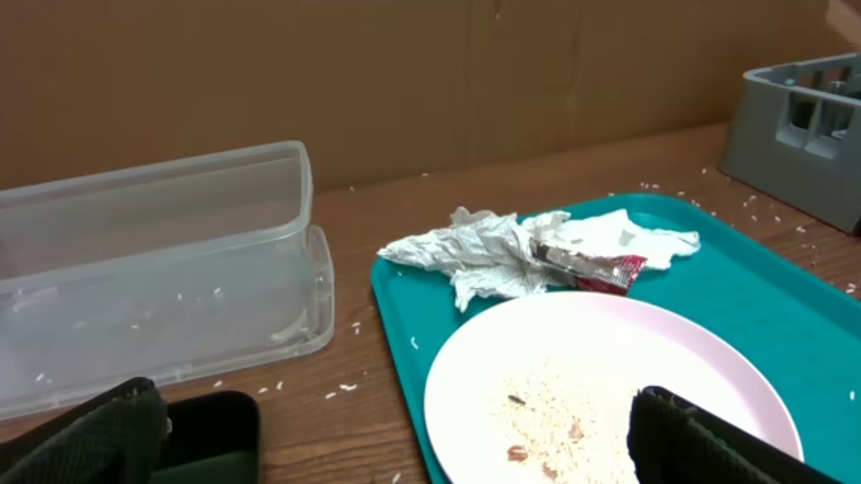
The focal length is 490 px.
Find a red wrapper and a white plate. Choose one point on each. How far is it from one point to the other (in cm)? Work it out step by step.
Red wrapper: at (605, 275), depth ≈ 34.1 cm
White plate: at (566, 323), depth ≈ 33.0 cm
Offset in the image plane ≈ 4.4 cm
Depth offset = 34.1 - 33.0 = 1.1 cm
Total distance = sqrt(offset in the image plane^2 + depth offset^2) = sqrt(4.4^2 + 1.1^2) = 4.5 cm
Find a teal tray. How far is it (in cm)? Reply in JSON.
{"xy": [804, 330], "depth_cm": 32.1}
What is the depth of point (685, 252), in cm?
40.0
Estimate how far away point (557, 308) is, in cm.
33.5
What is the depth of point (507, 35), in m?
0.56
